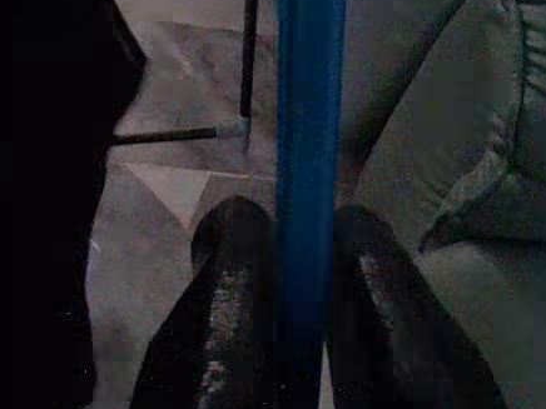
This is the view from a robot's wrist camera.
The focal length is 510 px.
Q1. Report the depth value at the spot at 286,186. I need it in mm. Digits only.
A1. 75

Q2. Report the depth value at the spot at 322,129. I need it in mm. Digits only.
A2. 73

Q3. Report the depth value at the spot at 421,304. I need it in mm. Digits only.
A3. 69

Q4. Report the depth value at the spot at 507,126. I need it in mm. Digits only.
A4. 320

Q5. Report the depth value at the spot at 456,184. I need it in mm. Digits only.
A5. 377

